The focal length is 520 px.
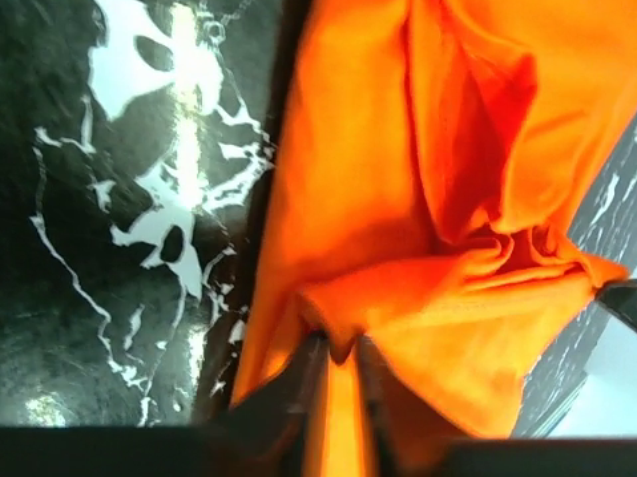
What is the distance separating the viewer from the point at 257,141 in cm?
12.9

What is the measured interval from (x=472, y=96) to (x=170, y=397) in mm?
128

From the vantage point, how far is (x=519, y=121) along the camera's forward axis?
0.147 metres

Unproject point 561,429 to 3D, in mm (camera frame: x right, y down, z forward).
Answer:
(410, 322, 827)

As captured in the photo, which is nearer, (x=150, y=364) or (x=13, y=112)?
(x=13, y=112)

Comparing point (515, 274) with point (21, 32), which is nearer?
point (21, 32)

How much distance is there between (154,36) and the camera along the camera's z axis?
3.99 inches

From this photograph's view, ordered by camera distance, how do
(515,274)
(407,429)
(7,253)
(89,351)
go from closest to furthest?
(407,429) → (7,253) → (89,351) → (515,274)

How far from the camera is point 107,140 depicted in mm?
104

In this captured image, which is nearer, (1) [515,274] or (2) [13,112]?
(2) [13,112]

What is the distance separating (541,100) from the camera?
0.185 metres

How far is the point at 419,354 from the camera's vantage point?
20.9 cm

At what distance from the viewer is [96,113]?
10.0 cm

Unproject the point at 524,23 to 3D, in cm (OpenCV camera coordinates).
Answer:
(6.2, -6.5, 15.6)

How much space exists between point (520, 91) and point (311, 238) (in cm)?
7.2

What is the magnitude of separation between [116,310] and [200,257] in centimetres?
2.3

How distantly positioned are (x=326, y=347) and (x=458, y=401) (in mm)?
143

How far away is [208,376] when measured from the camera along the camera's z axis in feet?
0.508

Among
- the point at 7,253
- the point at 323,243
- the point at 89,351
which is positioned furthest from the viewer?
the point at 323,243

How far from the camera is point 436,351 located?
0.216 metres

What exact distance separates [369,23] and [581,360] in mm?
668

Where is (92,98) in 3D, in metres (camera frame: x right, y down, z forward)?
(-0.041, -0.025, 0.099)

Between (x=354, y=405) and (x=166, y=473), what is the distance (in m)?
0.166
